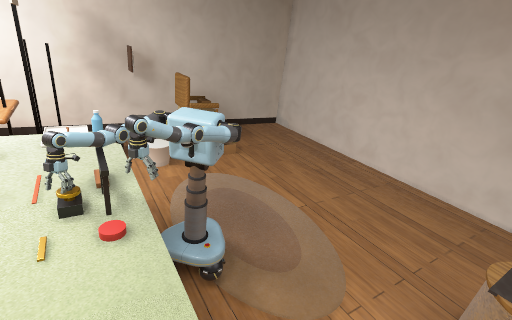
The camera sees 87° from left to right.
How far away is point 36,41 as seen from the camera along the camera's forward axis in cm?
377.5

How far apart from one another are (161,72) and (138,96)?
58.3 centimetres

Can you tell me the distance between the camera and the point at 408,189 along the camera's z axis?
3.881 metres

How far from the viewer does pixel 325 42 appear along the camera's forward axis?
5.046 meters

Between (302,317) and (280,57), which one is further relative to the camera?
(280,57)

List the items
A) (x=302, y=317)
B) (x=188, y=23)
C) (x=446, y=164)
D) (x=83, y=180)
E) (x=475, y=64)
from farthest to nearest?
(x=188, y=23) > (x=446, y=164) > (x=475, y=64) > (x=302, y=317) > (x=83, y=180)

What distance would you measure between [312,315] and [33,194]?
69.48 inches

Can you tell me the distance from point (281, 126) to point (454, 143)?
3.510 m

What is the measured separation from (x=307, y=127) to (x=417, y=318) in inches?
165.74

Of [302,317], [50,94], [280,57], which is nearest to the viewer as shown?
[302,317]

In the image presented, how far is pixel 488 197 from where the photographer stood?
10.633ft

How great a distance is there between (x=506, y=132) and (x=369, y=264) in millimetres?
2293

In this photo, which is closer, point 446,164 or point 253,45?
point 446,164

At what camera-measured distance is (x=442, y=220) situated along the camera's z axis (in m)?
3.184

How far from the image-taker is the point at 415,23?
3.702 meters

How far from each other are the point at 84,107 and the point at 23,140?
2.857 meters

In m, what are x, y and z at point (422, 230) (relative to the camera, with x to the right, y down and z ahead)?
(1.805, 0.764, 2.939)

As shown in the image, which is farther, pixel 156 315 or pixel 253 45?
pixel 253 45

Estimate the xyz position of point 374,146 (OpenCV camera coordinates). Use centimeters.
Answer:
(194.0, -22.1, 443.8)

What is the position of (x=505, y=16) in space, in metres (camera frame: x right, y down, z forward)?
(2.701, -1.553, 2.934)

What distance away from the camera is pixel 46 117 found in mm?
4161

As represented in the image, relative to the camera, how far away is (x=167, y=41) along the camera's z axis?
4651 mm

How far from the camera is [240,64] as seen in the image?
5527mm
